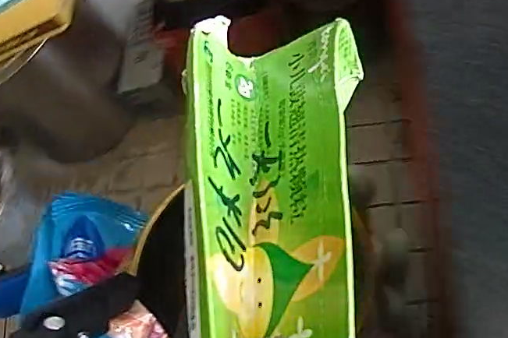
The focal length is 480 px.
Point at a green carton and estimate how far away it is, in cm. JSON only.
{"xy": [267, 143], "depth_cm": 11.5}
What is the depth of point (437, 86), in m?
0.18
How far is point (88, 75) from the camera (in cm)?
103.4
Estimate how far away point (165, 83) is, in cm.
108.5
